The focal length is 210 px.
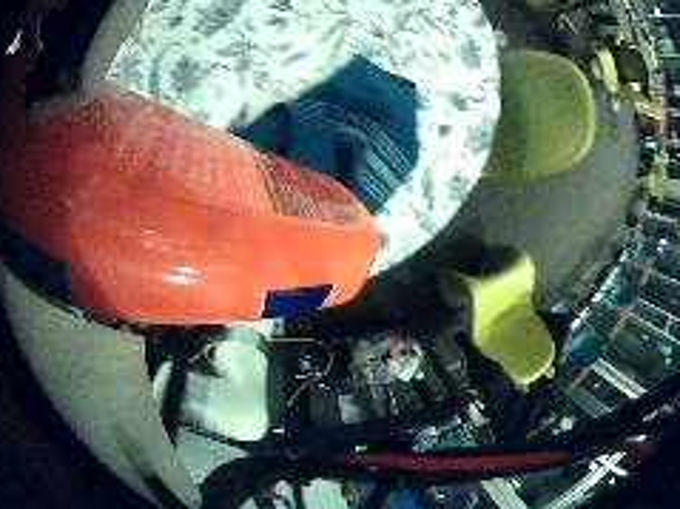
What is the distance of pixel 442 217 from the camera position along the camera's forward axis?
425 mm

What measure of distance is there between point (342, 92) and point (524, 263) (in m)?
1.384

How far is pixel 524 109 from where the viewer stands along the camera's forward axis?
1.405 feet

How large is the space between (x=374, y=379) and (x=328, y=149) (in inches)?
55.17

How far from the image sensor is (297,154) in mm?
251

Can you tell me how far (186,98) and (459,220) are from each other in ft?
4.953

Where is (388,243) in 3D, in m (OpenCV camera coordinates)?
(0.098, -0.021, 0.438)

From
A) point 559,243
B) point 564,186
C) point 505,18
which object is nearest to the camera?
point 505,18

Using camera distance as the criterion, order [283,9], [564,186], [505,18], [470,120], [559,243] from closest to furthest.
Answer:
[283,9]
[470,120]
[505,18]
[564,186]
[559,243]

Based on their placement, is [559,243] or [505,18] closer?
[505,18]

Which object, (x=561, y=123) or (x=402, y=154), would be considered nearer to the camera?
(x=402, y=154)

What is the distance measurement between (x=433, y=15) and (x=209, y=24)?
0.450m

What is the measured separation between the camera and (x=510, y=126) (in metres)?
0.509

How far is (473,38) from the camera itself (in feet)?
0.778

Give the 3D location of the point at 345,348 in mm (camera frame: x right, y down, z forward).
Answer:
(23, 595, 1374)

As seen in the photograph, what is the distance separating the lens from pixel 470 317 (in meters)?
1.125

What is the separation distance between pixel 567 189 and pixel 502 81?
6.234ft

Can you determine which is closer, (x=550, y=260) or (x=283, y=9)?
(x=283, y=9)

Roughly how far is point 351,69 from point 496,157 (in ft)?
2.304

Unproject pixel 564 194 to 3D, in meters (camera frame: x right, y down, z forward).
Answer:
(2.175, -0.386, 1.349)

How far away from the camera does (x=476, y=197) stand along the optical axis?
4.085ft

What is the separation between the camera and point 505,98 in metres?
0.461

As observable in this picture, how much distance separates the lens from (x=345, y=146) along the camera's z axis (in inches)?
11.50
